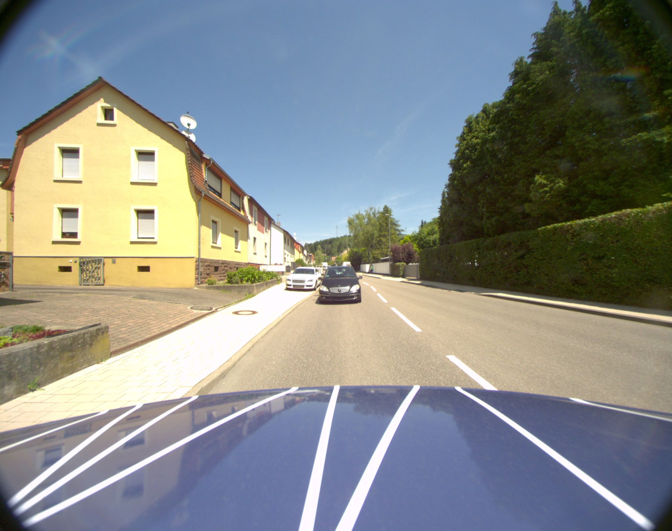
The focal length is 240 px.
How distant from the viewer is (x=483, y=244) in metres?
13.2

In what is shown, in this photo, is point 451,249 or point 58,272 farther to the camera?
point 451,249

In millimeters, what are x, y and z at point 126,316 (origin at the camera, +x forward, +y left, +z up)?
(6244, 5576, -1269)

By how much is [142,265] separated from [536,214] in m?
17.8

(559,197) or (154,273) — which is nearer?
(559,197)

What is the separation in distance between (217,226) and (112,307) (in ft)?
26.9

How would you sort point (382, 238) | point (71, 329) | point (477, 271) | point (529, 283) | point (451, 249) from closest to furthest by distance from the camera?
point (71, 329), point (529, 283), point (477, 271), point (451, 249), point (382, 238)

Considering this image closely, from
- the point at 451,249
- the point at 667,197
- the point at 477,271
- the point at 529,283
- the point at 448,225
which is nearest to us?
the point at 667,197

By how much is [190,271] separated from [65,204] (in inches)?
256

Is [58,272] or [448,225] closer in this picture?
[58,272]

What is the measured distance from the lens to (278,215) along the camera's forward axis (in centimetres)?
4058

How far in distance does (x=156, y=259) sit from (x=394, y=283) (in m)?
16.9

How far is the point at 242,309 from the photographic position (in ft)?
29.0

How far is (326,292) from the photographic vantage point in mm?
9715

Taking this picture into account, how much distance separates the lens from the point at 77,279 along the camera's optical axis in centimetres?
1103

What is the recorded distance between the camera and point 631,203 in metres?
7.78

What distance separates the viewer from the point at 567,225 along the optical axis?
998cm

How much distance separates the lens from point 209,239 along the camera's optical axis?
13.0 metres

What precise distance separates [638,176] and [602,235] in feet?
8.37

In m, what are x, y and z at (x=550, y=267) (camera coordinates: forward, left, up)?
(9.15, -8.28, 0.00)

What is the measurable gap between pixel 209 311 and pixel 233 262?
29.9 ft

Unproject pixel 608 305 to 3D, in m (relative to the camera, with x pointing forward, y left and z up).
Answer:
(7.51, -8.64, -1.20)

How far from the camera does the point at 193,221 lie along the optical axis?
11.4 metres
